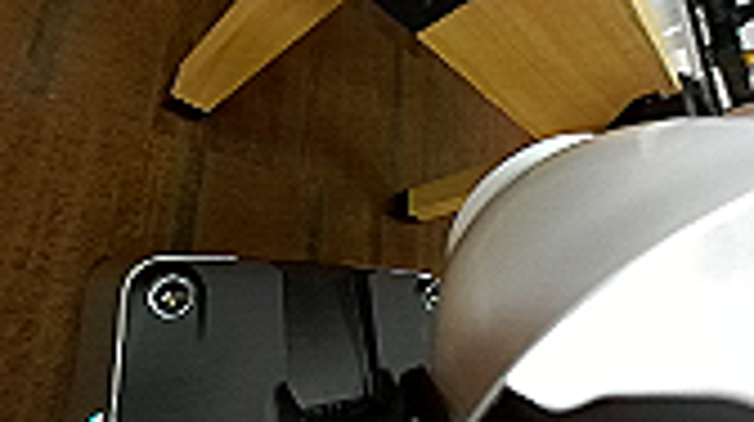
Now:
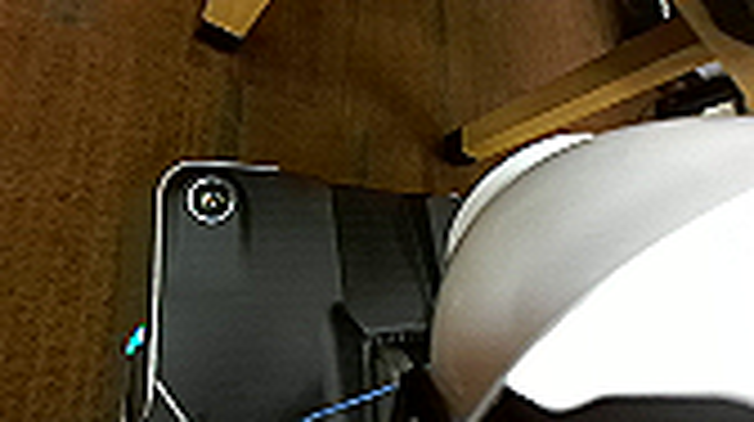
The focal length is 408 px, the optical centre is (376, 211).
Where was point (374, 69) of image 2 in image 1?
[332, 132]
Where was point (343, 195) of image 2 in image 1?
[293, 275]
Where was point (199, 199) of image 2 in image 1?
[160, 297]
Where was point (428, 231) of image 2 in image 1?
[369, 311]
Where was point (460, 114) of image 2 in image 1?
[409, 174]
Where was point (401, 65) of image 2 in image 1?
[357, 127]
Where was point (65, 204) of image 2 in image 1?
[20, 273]
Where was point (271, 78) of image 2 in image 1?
[233, 143]
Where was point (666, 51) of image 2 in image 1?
hidden
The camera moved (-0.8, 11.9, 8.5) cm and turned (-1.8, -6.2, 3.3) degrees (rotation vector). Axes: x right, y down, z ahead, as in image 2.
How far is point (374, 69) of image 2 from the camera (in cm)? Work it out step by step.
In image 1: (332, 132)
Lens distortion: small
Without the rotation = (332, 132) rotated by (1.8, 6.2, -3.3) degrees = (371, 121)
Disparity in y = 121 - 69 = 52 px
Pixels from centre = 121 - 211 = -90 px
Depth = (focal length × move down - pixels from centre × move ahead) / disparity = (408 × 11.9 - (-90) × 8.5) / 52 = (4855.2 - (-765)) / 52 = 5620.2 / 52 = 108.1 cm
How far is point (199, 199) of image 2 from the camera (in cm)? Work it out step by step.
In image 1: (160, 297)
Lens distortion: small
Without the rotation = (160, 297) rotated by (1.8, 6.2, -3.3) degrees = (219, 290)
Disparity in y = 290 - 199 = 91 px
Pixels from centre = 290 - 211 = 79 px
Depth = (focal length × move down - pixels from centre × move ahead) / disparity = (408 × 11.9 - 79 × 8.5) / 91 = (4855.2 - 671.5) / 91 = 4183.7 / 91 = 46.0 cm
